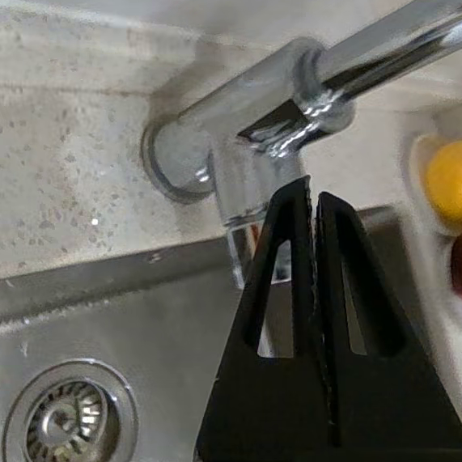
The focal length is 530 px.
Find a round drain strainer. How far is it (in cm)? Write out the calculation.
Pixel: (70, 433)
Opposite edges: (8, 421), (135, 423)
Size in pixels = √((135 - 8)² + (423 - 421)²) = 127 px
True size ≈ 10.7 cm
Depth = focal length · true size / size in pixels = 530 · 10.7 / 127 = 44.7 cm
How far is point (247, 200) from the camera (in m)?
0.262
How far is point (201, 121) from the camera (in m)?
0.275
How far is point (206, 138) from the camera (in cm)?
27.6
